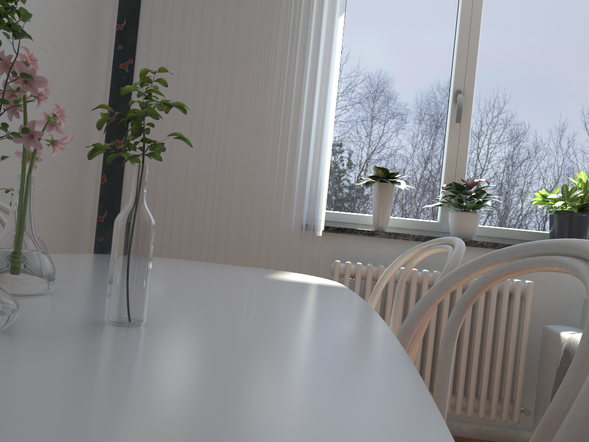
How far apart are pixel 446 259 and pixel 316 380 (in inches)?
84.3

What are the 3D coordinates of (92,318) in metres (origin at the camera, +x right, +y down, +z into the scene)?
(-0.24, 0.10, 0.60)

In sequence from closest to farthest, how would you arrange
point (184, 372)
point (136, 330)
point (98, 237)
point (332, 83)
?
point (184, 372) < point (136, 330) < point (332, 83) < point (98, 237)

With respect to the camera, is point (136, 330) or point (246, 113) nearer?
point (136, 330)

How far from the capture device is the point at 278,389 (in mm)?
406

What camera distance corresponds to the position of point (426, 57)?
2.73 m

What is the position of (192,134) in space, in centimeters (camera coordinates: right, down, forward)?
(-50, -47, 251)

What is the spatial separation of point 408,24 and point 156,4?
1315 millimetres

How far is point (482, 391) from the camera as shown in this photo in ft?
7.30

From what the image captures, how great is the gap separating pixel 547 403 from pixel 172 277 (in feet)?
5.76

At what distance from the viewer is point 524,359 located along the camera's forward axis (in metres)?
2.20

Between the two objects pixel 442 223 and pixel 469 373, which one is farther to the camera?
pixel 442 223

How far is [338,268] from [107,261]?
1.21 m

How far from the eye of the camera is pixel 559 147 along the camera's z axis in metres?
2.65

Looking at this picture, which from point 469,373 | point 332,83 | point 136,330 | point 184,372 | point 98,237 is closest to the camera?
point 184,372

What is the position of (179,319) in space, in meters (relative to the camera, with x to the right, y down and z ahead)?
(-0.15, 0.11, 0.65)

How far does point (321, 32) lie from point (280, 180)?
0.75 m

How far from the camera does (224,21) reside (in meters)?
2.50

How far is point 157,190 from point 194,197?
181 millimetres

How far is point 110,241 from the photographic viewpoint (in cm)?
266

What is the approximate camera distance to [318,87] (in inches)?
96.3

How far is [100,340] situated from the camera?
50cm

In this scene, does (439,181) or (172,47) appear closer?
(172,47)
